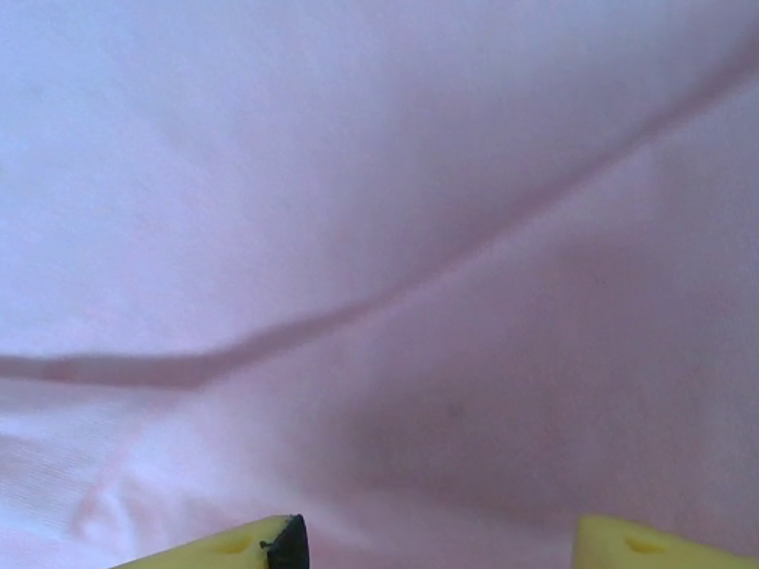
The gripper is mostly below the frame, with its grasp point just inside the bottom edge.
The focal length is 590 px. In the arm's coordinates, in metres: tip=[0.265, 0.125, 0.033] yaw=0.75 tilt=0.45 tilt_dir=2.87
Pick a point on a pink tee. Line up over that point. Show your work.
Pink tee: pixel (451, 138)
Where the gripper would land: (467, 492)
Gap right in the picture: about -0.003 m
Gap up in the picture: about 0.069 m
Picture right, in the arm's axes = (cos(yaw), sin(yaw)) = (cos(0.75), sin(0.75)) = (0.732, 0.682)
Picture up, in the arm's axes = (-sin(yaw), cos(yaw)) = (-0.682, 0.732)
Move = gap right * picture right + gap up * picture up = -0.003 * (0.732, 0.682) + 0.069 * (-0.682, 0.732) = (-0.049, 0.048) m
New position = tip + move = (0.265, 0.125) + (-0.049, 0.048) = (0.216, 0.173) m
Distance to move = sqrt((-0.049)^2 + 0.048^2) = 0.069 m
Lined up before moving (within 0.02 m)? 0.069 >= 0.02, so no
